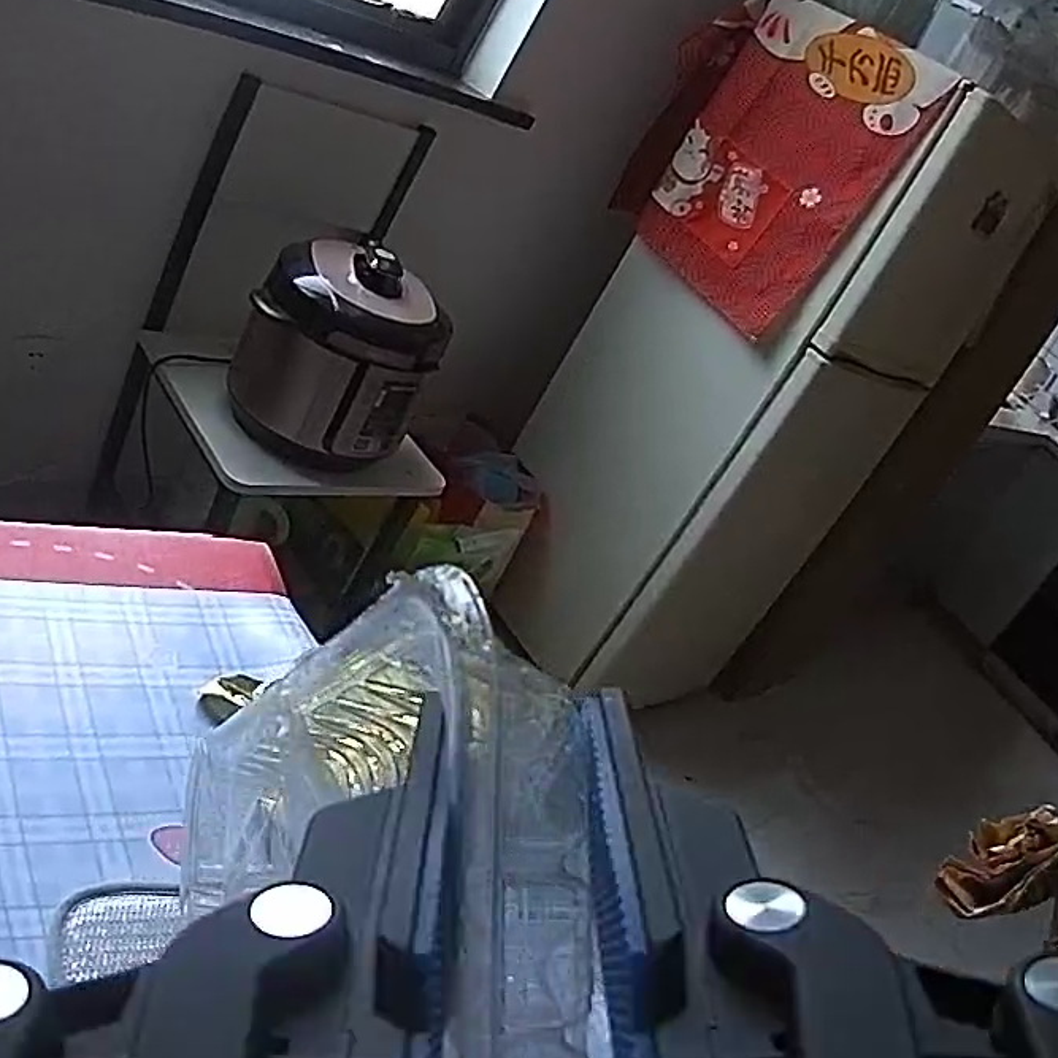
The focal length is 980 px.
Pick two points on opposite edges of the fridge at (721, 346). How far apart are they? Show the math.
Actual size ≈ 63.0 cm
Opposite edges: (617, 268), (877, 462)
Apparent size = √((877 - 617)² + (462 - 268)²) = 324 px
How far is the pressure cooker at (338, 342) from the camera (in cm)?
134.2
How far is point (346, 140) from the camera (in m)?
1.450
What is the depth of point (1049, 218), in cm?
170.4
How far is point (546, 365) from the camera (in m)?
2.084
